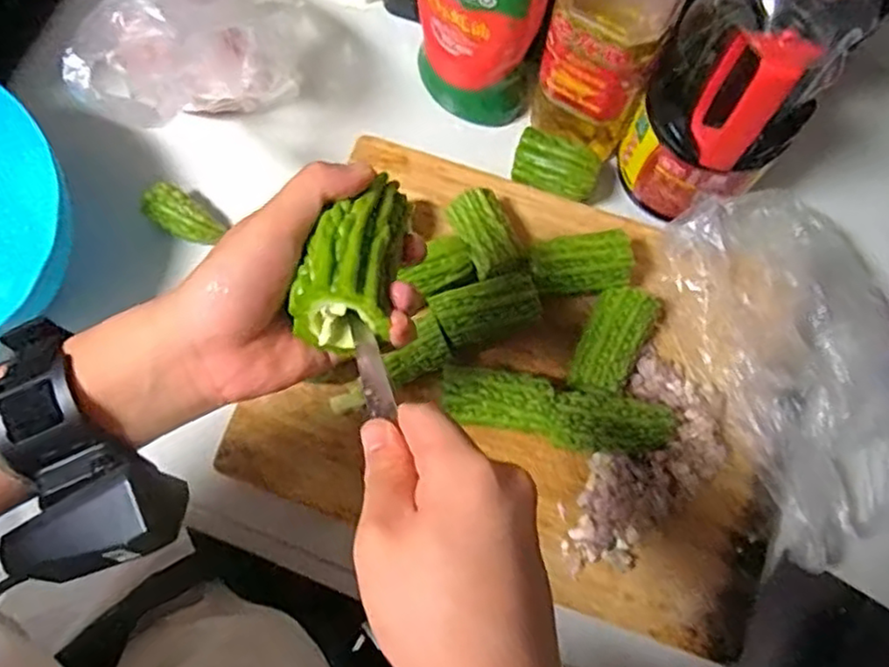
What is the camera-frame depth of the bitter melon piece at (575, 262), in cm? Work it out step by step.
Edges: (530, 270), (634, 257)
Real span parallel to the image plane: about 7.4 cm
Apparent span = sqrt((634 - 530)^2 + (270 - 257)^2) = 105 px
Focal length: about 680 px
Depth = focal length * real span / apparent span = 680 * 7.4 / 105 = 47.9 cm
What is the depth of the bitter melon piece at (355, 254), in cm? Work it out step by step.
Edges: (382, 173), (345, 357)
Real span parallel to the image plane: about 8.1 cm
Apparent span = sqrt((382 - 345)^2 + (357 - 173)^2) = 188 px
Depth = focal length * real span / apparent span = 680 * 8.1 / 188 = 29.3 cm
